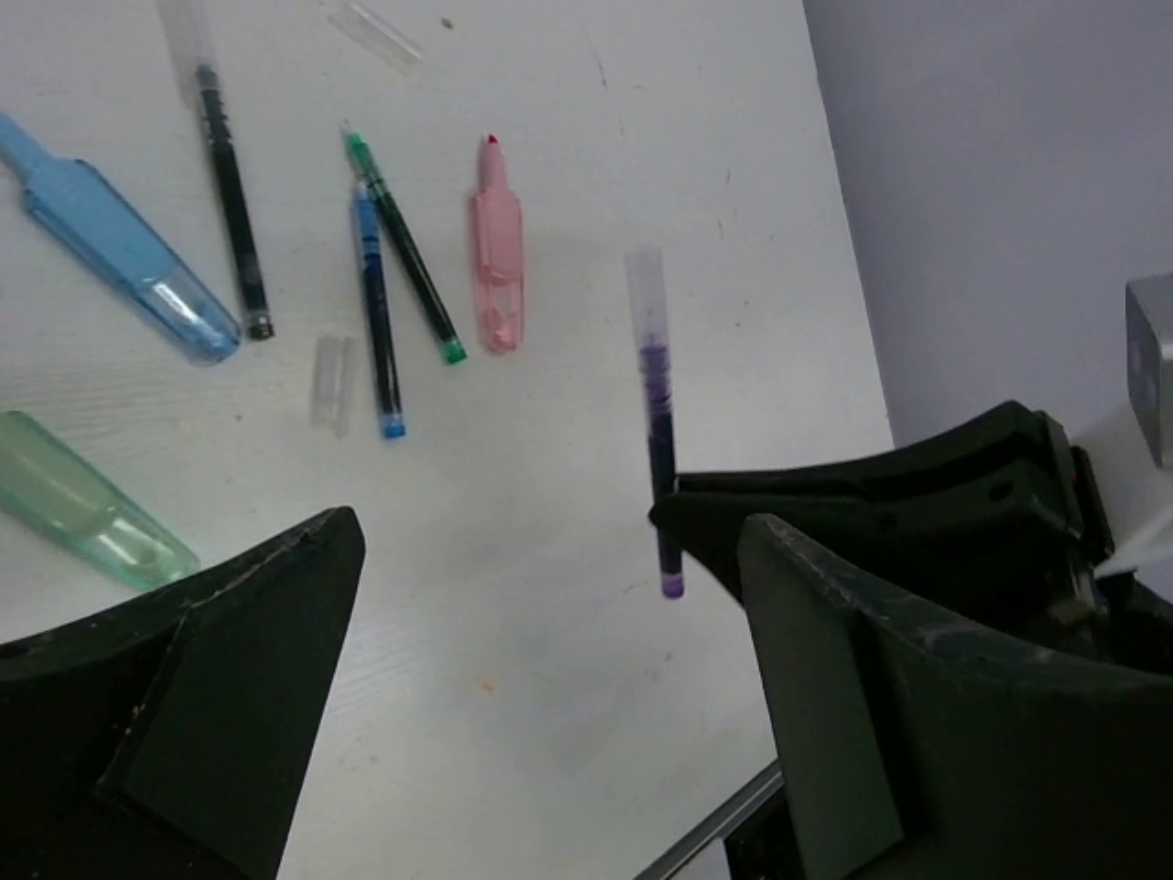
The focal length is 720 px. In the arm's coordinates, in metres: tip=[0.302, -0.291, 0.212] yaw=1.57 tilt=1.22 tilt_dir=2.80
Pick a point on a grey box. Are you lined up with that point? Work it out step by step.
Grey box: pixel (1150, 294)
Spot straight below the gripper: (245, 556)
Error right in the image ≈ 0.141 m
Error up in the image ≈ 0.066 m
Image right, in the arm's axes = (cos(yaw), sin(yaw)) = (cos(1.57), sin(1.57)) = (0.001, 1.000)
Image up, in the arm's axes = (-sin(yaw), cos(yaw)) = (-1.000, 0.001)
Move = error right * image right + error up * image up = 0.141 * (0.001, 1.000) + 0.066 * (-1.000, 0.001) = (-0.066, 0.141) m
Target = tip + move = (0.302, -0.291) + (-0.066, 0.141) = (0.236, -0.150) m
Distance to move = sqrt((-0.066)^2 + 0.141^2) = 0.156 m
Lined up (within 0.02 m)? 0.156 >= 0.02, so no
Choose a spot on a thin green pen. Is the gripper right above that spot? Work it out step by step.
Thin green pen: pixel (389, 211)
Spot straight below the gripper: (245, 556)
Error right in the image ≈ 0.046 m
Error up in the image ≈ 0.162 m
Image right, in the arm's axes = (cos(yaw), sin(yaw)) = (cos(1.57), sin(1.57)) = (0.001, 1.000)
Image up, in the arm's axes = (-sin(yaw), cos(yaw)) = (-1.000, 0.001)
Move = error right * image right + error up * image up = 0.046 * (0.001, 1.000) + 0.162 * (-1.000, 0.001) = (-0.162, 0.046) m
Target = tip + move = (0.302, -0.291) + (-0.162, 0.046) = (0.140, -0.245) m
Distance to move = sqrt((-0.162)^2 + 0.046^2) = 0.168 m
Lined up (within 0.02 m)? 0.168 >= 0.02, so no
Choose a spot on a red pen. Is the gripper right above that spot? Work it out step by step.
Red pen: pixel (495, 206)
Spot straight below the gripper: (245, 556)
Error right in the image ≈ 0.101 m
Error up in the image ≈ 0.183 m
Image right, in the arm's axes = (cos(yaw), sin(yaw)) = (cos(1.57), sin(1.57)) = (0.001, 1.000)
Image up, in the arm's axes = (-sin(yaw), cos(yaw)) = (-1.000, 0.001)
Move = error right * image right + error up * image up = 0.101 * (0.001, 1.000) + 0.183 * (-1.000, 0.001) = (-0.183, 0.101) m
Target = tip + move = (0.302, -0.291) + (-0.183, 0.101) = (0.119, -0.190) m
Distance to move = sqrt((-0.183)^2 + 0.101^2) = 0.209 m
Lined up (within 0.02 m)? 0.209 >= 0.02, so no
